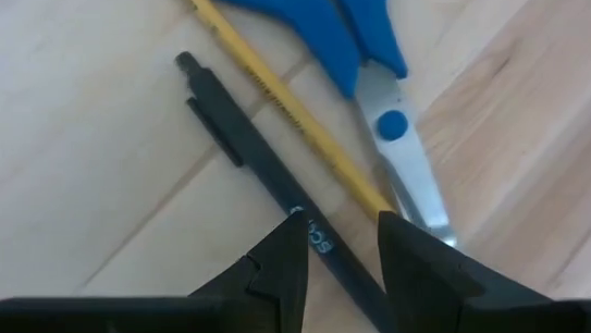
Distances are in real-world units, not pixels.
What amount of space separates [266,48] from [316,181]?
52 millimetres

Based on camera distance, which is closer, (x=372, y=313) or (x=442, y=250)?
(x=442, y=250)

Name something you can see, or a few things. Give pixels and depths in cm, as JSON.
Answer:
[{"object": "yellow pencil", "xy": [288, 113], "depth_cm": 12.5}]

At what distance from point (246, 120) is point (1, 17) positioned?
0.303 feet

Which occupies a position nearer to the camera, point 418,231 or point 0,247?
point 418,231

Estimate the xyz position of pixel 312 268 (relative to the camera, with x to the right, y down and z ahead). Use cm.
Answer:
(0.6, 3.5, 12.3)

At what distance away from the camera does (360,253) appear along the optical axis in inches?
4.88

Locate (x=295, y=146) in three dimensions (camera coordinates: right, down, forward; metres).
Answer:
(0.000, -0.007, 0.126)

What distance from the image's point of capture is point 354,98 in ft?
0.406

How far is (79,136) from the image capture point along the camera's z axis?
12.3 cm

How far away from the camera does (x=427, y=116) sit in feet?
0.425

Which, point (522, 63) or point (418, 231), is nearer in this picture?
point (418, 231)

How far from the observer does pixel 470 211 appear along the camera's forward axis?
5.00 inches

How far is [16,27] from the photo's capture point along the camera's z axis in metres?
0.126

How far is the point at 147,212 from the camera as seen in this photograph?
0.122 meters

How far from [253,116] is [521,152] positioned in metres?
0.102

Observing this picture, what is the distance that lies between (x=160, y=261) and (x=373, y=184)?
78 millimetres

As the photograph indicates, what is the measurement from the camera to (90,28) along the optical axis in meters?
0.127
